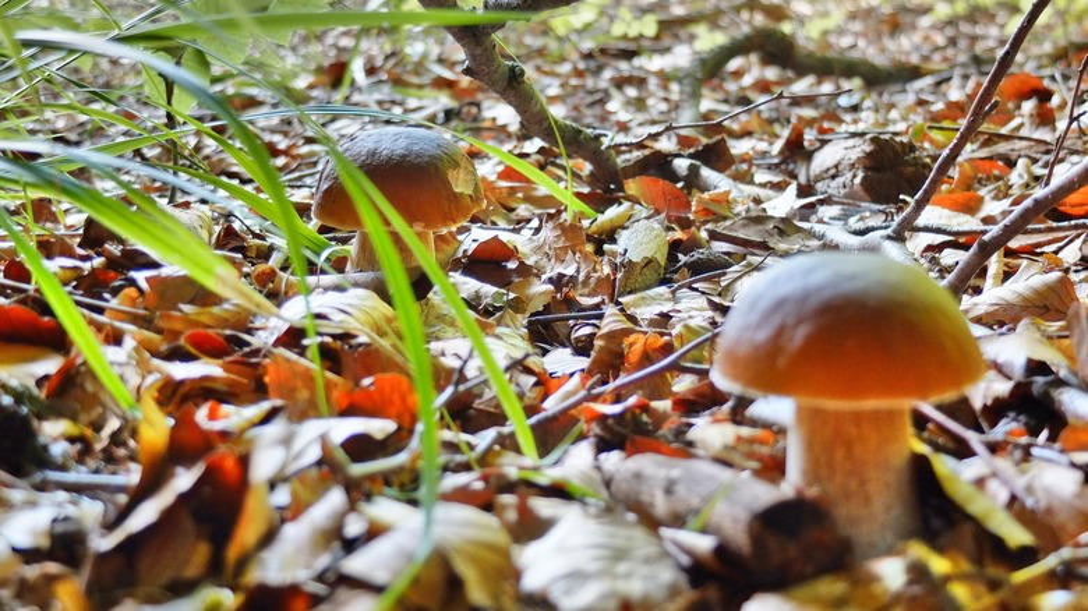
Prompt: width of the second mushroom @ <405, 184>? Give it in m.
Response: 0.080

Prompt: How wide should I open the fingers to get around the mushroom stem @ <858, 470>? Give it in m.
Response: 0.033

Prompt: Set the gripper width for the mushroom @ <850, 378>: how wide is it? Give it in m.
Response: 0.079

